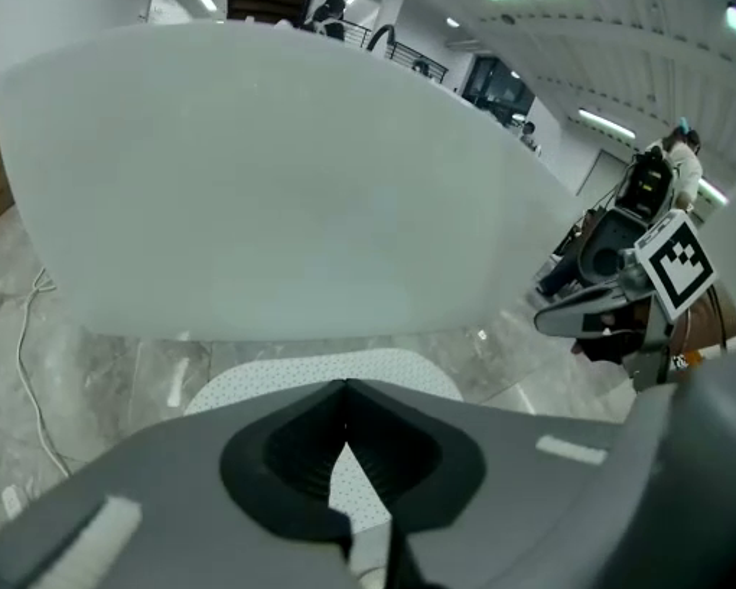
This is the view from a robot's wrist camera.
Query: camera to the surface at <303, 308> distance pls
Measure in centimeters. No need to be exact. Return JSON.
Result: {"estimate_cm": 45}
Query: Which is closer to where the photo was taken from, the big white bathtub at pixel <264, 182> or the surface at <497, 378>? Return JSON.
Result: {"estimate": "big white bathtub at pixel <264, 182>"}
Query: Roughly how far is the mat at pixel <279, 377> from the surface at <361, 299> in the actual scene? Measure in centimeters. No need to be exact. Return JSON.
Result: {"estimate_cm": 25}
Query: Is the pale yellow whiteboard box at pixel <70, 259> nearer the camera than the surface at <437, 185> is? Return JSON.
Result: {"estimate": null}
